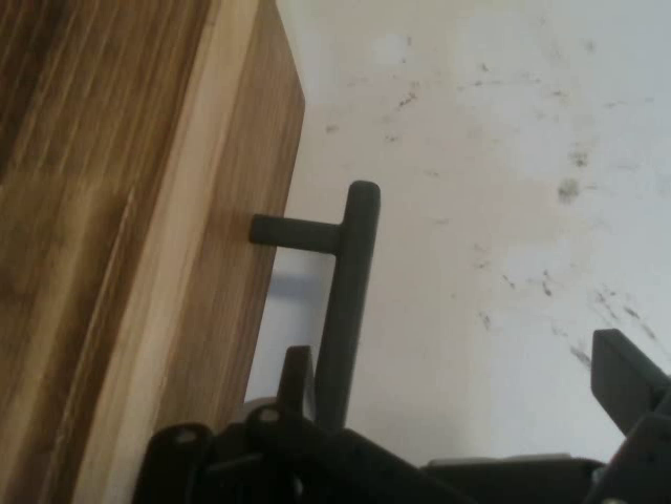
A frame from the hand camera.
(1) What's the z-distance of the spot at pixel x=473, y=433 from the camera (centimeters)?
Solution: 30.9
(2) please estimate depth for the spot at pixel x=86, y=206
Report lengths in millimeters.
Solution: 218
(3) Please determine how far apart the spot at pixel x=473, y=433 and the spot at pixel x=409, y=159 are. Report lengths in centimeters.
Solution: 15.1
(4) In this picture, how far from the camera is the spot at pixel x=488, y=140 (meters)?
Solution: 0.358
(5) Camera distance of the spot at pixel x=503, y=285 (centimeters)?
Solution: 33.0
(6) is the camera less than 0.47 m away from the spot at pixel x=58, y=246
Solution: yes
